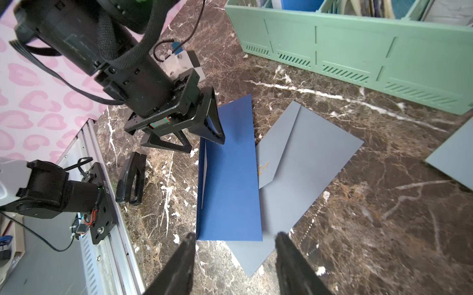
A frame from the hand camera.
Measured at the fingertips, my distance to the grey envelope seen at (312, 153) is 17.7 cm.
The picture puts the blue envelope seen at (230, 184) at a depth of 26.3 cm.
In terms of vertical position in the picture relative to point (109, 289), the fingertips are further up.
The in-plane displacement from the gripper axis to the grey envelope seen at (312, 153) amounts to 10.6 cm right and 2.0 cm down.
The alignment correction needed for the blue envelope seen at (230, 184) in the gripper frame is 0.8 cm left and 7.7 cm down.
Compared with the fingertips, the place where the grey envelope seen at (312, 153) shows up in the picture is higher.
